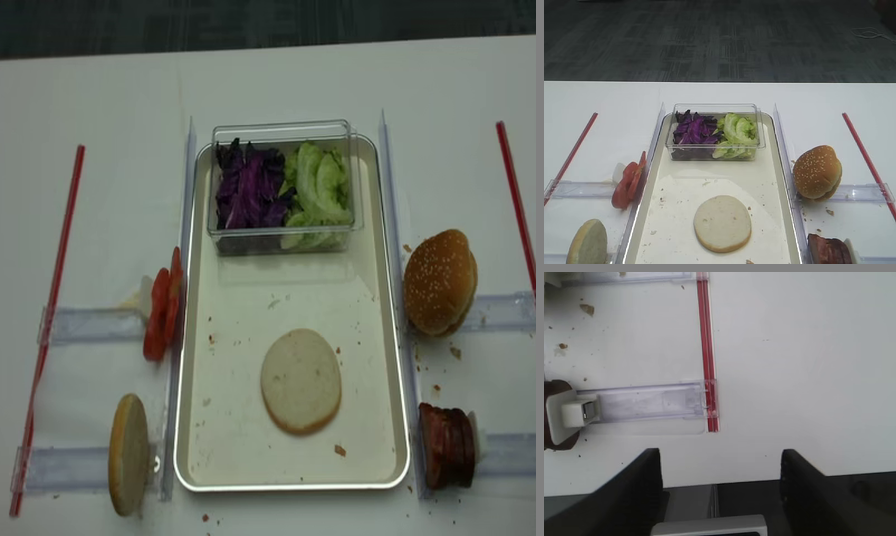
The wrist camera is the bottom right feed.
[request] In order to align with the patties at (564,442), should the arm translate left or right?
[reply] left
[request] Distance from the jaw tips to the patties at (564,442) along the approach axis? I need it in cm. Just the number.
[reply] 10
